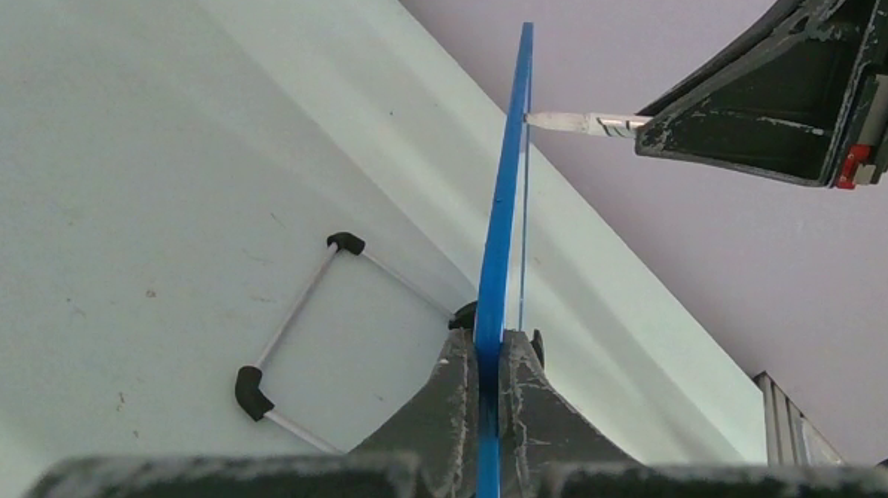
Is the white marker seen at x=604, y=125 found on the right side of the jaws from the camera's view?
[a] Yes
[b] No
[a] Yes
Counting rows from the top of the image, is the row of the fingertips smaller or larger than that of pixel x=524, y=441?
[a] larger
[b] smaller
[b] smaller
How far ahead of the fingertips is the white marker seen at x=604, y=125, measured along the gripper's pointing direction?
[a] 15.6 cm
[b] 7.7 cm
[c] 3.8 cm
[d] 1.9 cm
[a] 15.6 cm
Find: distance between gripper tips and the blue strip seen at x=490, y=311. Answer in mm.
14 mm
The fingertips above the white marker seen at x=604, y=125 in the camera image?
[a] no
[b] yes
[a] no
